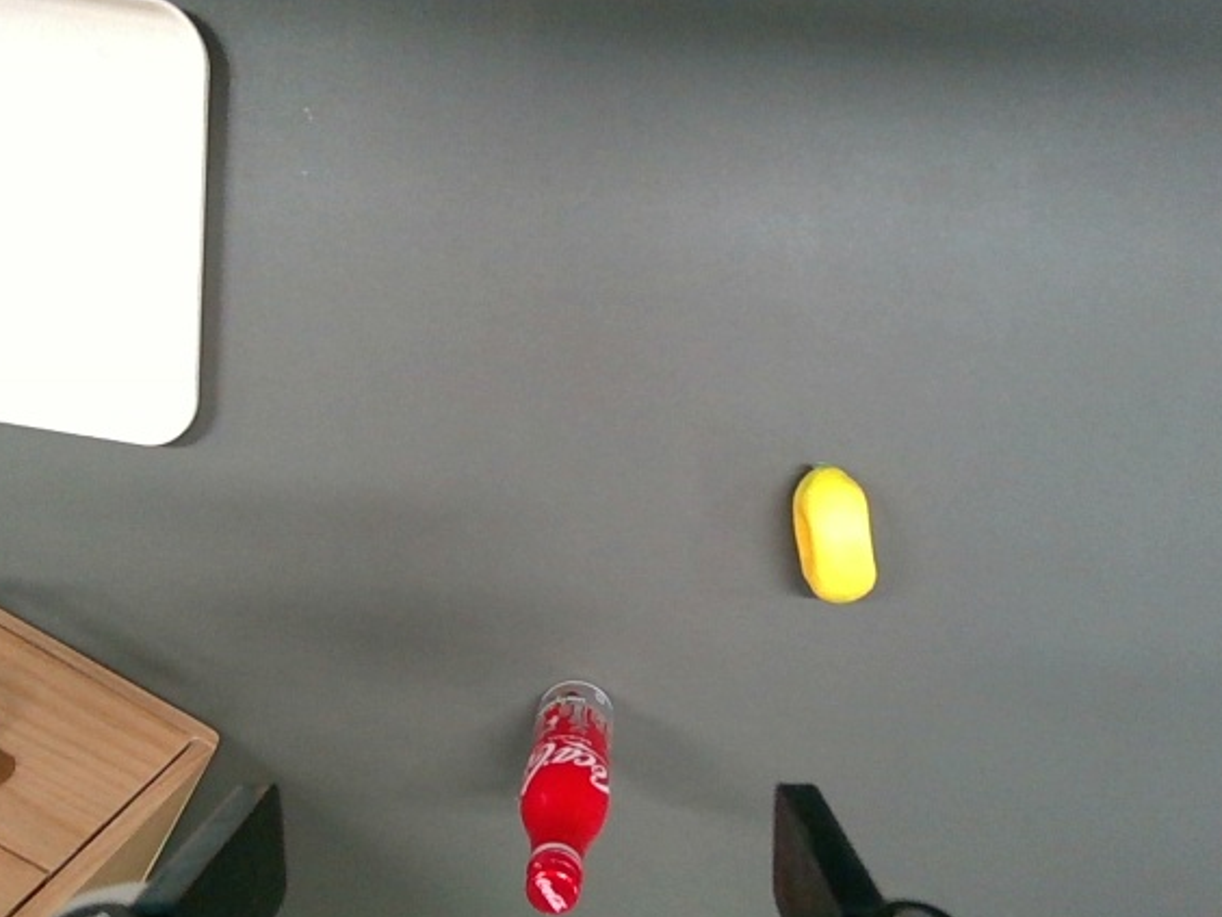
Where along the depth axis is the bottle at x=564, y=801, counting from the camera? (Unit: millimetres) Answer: About 467 millimetres
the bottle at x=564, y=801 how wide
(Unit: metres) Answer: About 0.050 metres
